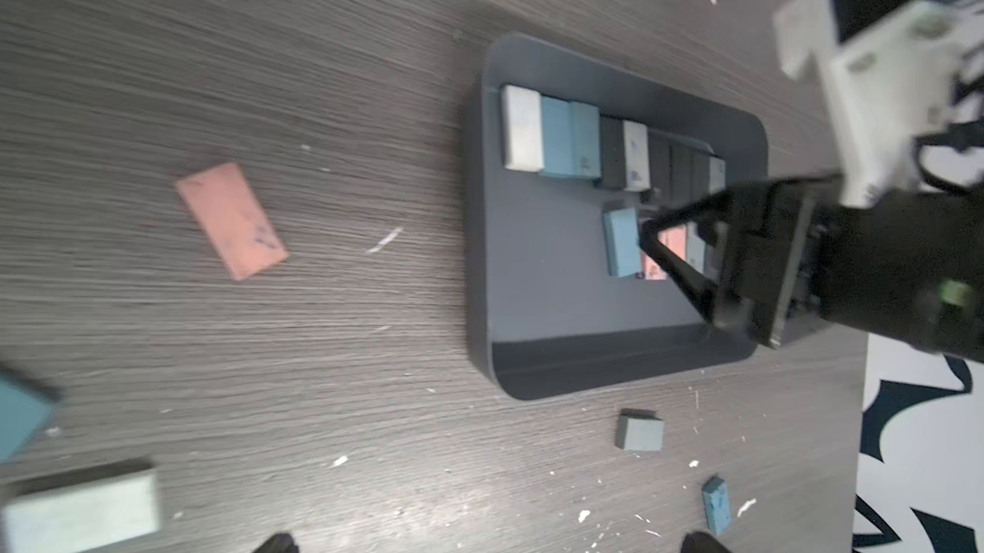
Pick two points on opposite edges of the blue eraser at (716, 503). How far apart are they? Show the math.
Real span ≈ 5.3 cm
Opposite edges: (712, 477), (721, 534)
Apparent span = √((721 - 712)² + (534 - 477)²) = 58 px
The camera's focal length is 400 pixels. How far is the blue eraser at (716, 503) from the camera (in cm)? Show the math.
Distance = focal length · real span / apparent span = 400 · 5.3 / 58 = 36.6 cm
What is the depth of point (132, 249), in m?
0.171
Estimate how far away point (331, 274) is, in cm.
21.0
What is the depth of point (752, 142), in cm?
32.9
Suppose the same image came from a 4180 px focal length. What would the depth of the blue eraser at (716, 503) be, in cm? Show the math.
Distance = focal length · real span / apparent span = 4180 · 5.3 / 58 = 382.0 cm
